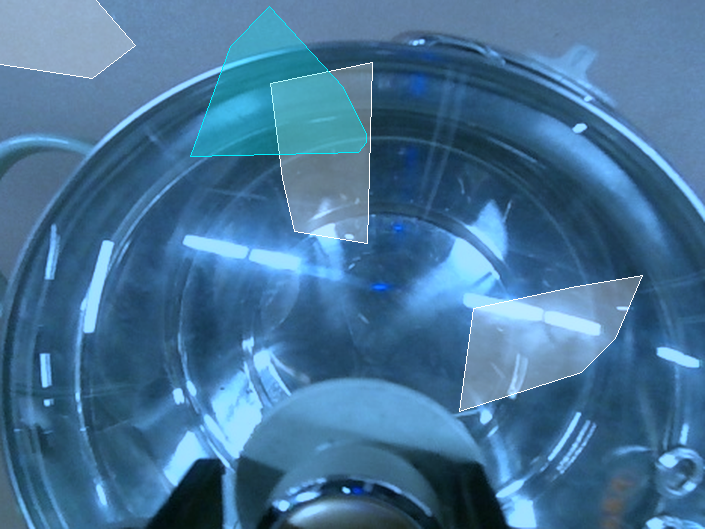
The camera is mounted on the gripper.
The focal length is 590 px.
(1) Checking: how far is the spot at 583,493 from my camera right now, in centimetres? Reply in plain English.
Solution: It's roughly 20.7 centimeters from the lens.
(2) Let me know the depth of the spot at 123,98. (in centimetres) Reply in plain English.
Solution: Roughly 30.7 centimeters.
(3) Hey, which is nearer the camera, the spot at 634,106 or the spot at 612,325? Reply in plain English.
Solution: The spot at 612,325 is the nearer one.
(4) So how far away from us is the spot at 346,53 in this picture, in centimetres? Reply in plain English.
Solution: 15.8 centimeters.
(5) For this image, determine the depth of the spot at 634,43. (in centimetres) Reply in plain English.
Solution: 27.2 centimeters, roughly.
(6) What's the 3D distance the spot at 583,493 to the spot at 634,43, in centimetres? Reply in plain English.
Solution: They're about 20.4 centimeters apart.
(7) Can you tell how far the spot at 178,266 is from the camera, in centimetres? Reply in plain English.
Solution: 20.9 centimeters or so.
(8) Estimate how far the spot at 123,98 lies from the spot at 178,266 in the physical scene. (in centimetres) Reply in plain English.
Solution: Estimated: 14.2 centimeters.
